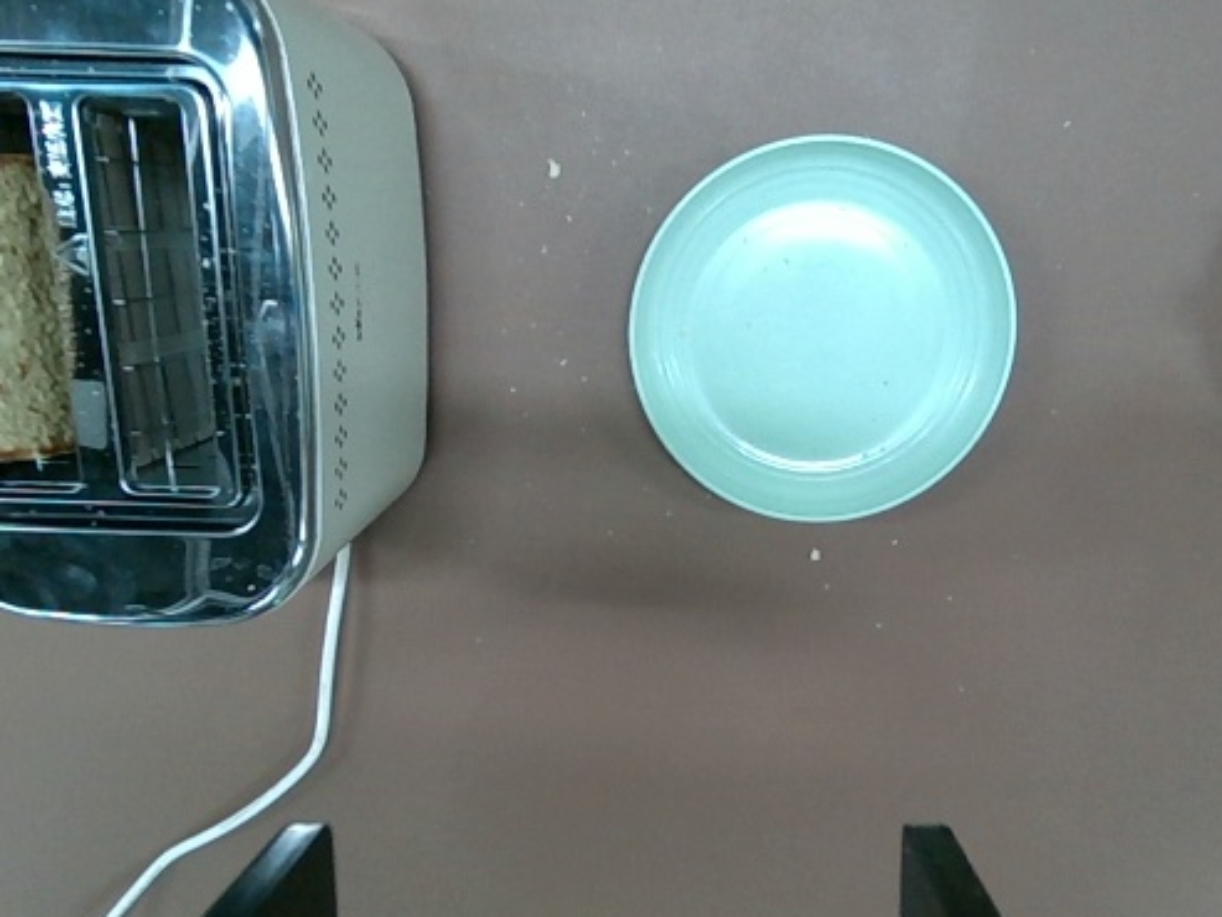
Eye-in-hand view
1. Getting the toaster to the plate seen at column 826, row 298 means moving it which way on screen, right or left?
right
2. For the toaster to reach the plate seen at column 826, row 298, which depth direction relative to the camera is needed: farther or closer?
farther
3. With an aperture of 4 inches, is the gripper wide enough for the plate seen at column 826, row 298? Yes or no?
no
